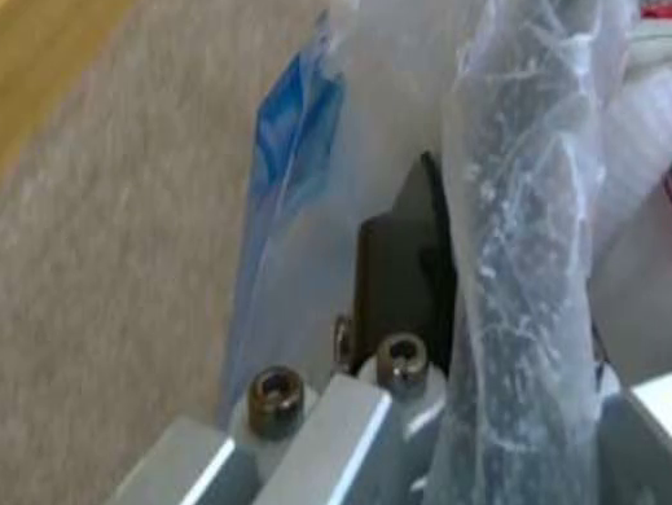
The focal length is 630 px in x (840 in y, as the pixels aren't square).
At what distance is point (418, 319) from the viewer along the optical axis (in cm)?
11.0

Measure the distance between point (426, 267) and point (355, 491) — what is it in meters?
0.041

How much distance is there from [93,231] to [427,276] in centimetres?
36.8

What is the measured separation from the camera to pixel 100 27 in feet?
1.571

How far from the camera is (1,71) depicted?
0.407 meters

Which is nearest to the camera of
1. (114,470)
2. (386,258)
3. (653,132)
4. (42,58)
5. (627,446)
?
(627,446)

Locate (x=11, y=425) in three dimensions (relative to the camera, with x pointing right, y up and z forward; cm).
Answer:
(-18.7, -7.5, 38.8)

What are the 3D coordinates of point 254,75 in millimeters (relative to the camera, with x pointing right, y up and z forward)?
(-62, 104, 496)

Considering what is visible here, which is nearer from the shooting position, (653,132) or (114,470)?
(653,132)

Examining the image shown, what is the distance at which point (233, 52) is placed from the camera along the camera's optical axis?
501 millimetres

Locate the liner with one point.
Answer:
(523,231)

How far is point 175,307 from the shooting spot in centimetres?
42.4

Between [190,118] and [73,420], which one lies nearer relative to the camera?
[73,420]

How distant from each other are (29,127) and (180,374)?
17.0 centimetres

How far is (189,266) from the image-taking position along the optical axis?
43.5cm

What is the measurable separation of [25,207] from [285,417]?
39.2cm

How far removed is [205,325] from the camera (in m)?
0.422

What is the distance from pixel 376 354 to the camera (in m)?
0.106
